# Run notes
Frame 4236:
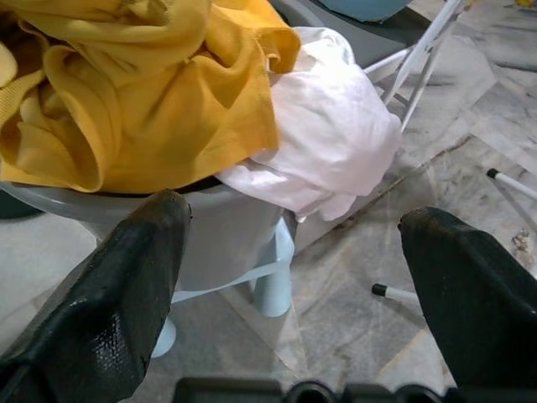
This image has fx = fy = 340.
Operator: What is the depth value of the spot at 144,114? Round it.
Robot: Its depth is about 0.21 meters.
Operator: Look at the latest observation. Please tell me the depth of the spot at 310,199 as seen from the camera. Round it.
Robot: I'd estimate 0.24 meters.
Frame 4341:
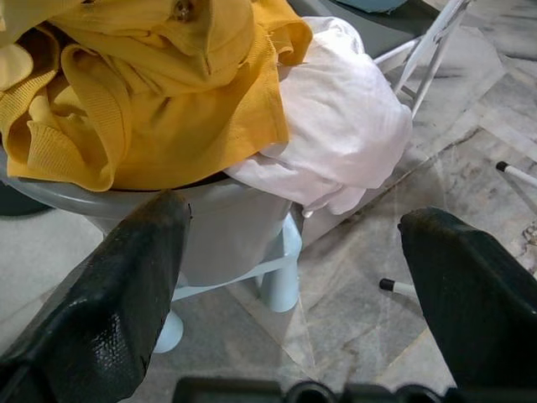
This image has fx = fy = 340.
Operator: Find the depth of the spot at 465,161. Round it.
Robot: I'd estimate 1.02 meters.
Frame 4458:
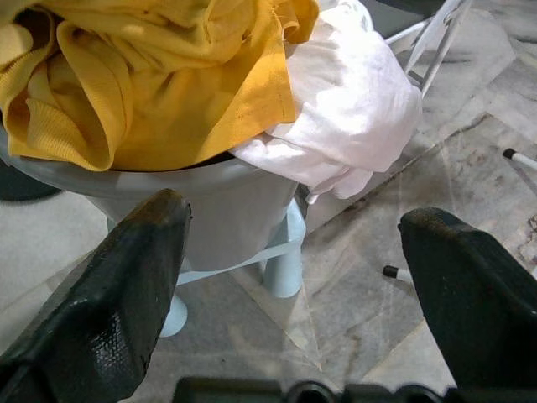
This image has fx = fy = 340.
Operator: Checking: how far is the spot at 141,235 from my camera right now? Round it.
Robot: Estimated at 0.07 meters.
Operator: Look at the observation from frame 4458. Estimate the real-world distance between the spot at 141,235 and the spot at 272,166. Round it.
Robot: roughly 0.15 meters
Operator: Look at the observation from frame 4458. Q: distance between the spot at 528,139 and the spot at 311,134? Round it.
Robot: 1.12 meters or so.
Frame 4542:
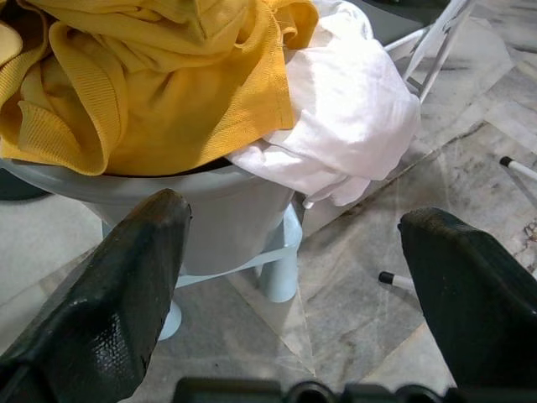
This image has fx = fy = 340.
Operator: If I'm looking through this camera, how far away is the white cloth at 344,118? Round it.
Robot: 0.23 meters, roughly.
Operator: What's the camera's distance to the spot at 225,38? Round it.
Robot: Depth: 0.19 meters.
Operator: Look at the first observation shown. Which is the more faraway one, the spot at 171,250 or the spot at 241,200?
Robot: I think the spot at 241,200.
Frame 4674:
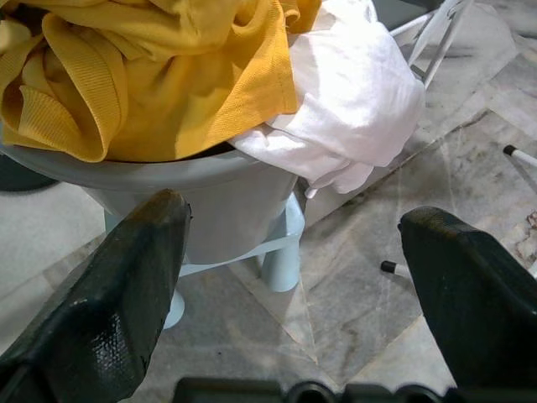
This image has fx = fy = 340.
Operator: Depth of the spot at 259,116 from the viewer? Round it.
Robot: I'd say 0.20 meters.
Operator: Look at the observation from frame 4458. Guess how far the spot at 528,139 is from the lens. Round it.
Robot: Approximately 1.03 meters.
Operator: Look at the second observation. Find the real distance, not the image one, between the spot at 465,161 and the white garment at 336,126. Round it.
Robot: Estimated: 0.95 meters.
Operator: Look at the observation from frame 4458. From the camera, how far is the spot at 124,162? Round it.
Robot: It's roughly 0.21 meters from the lens.
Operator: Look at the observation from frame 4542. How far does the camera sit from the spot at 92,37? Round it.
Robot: About 0.18 meters.
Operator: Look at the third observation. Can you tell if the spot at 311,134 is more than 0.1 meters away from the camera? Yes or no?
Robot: yes
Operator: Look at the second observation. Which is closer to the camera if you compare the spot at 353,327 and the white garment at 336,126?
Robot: Pretty sure it's the white garment at 336,126.
